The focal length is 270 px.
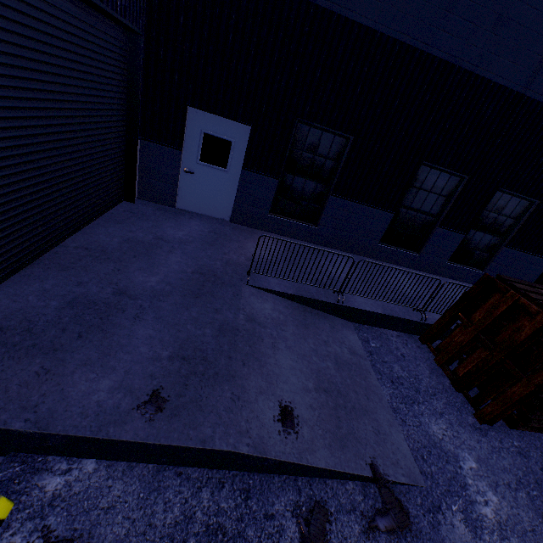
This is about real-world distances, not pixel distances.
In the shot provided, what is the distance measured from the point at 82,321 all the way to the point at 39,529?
1976 mm

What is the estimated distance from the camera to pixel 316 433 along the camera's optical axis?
10.6 feet

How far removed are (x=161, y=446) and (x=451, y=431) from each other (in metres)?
4.16

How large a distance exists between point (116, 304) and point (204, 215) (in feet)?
14.0

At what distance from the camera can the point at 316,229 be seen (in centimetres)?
797

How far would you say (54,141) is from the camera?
3949 millimetres

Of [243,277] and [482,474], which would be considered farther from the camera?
[243,277]

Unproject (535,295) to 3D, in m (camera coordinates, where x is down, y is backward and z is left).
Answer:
(0.42, -4.69, -4.57)

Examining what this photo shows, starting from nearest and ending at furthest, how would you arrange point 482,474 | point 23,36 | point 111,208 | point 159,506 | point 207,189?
point 159,506
point 23,36
point 482,474
point 111,208
point 207,189

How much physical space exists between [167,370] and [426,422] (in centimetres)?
386

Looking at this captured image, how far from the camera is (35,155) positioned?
143 inches

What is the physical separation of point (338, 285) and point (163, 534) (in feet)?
16.8

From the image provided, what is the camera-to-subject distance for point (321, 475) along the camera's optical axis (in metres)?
3.00

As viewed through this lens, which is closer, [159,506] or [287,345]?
[159,506]

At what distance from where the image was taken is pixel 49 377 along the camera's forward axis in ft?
8.98

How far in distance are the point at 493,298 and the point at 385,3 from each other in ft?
20.6

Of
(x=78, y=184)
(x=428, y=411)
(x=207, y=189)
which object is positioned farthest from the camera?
(x=207, y=189)

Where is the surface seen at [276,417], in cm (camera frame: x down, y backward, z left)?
(170, -316, -5)

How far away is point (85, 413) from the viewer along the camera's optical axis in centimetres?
255

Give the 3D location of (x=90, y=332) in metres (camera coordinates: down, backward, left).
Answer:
(0.74, -3.32, 2.22)

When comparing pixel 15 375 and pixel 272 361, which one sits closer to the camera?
pixel 15 375

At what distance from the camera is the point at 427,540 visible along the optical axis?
281 cm

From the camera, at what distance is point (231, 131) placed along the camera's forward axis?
6.64 metres
